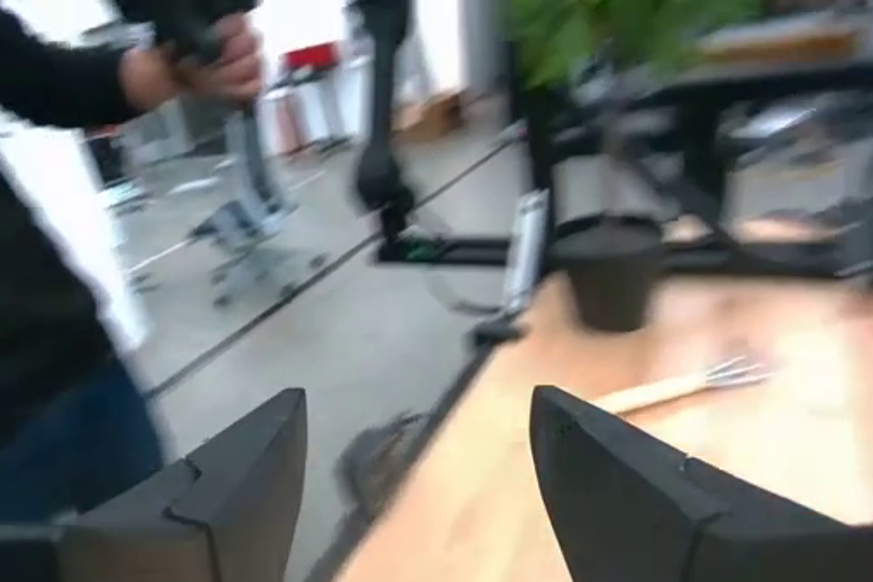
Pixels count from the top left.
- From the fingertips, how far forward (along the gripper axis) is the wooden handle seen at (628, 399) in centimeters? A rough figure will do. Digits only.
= 32
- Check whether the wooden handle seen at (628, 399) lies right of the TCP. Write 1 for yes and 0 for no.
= 1
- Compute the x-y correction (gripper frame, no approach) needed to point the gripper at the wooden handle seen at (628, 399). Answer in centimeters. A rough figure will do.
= right by 21 / down by 17
